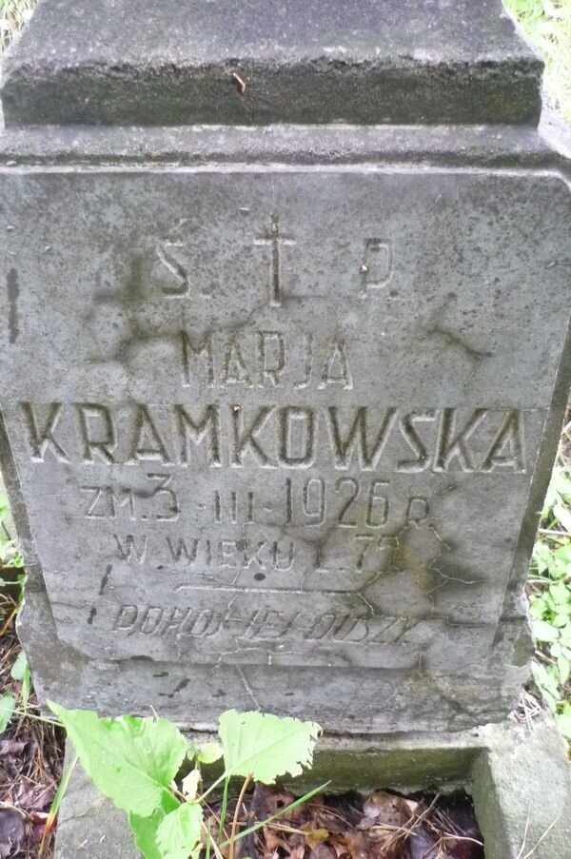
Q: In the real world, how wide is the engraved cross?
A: 2.8 cm
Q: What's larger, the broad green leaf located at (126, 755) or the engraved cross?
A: The broad green leaf
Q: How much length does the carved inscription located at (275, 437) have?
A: 38.7 cm
